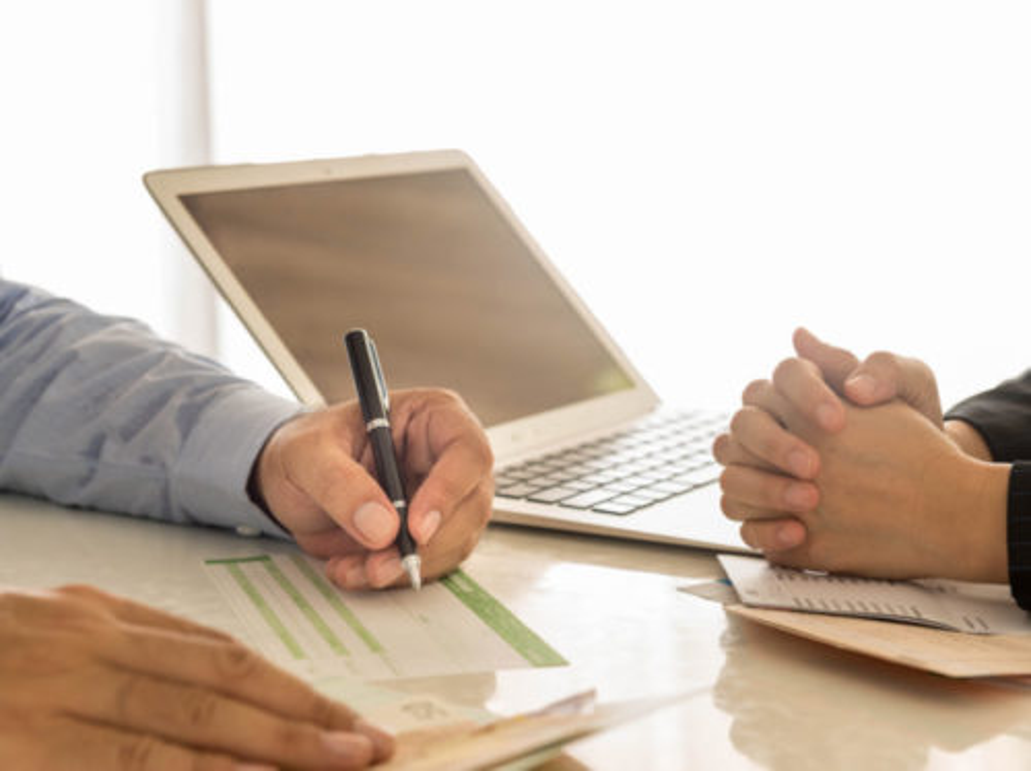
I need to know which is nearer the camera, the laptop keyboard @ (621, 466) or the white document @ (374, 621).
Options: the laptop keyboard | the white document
the white document

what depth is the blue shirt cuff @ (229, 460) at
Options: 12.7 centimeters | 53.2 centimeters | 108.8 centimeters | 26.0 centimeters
108.8 centimeters

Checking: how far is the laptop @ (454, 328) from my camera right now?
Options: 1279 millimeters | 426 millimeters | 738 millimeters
1279 millimeters

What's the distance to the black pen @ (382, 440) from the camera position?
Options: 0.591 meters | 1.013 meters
1.013 meters

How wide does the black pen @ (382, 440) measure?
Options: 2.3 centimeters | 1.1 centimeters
1.1 centimeters

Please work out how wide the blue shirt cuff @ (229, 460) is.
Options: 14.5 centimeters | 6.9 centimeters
6.9 centimeters

